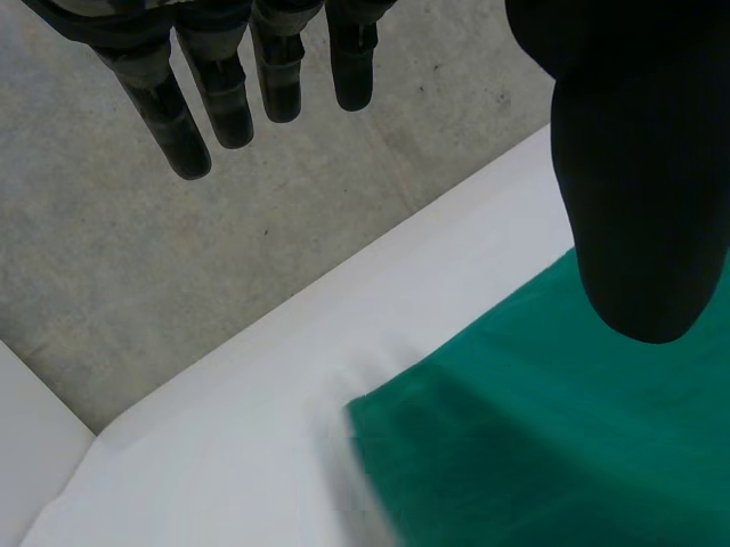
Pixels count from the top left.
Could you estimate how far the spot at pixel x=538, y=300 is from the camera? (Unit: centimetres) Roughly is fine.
30 centimetres

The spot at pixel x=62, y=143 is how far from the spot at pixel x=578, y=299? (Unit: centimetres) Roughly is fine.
61 centimetres

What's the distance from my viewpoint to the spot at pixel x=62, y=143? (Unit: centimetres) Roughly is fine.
56 centimetres

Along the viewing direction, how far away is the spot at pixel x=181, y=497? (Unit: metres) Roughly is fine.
0.32 metres

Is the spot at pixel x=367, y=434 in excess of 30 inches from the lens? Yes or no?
no

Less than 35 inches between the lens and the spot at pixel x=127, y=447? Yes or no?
yes

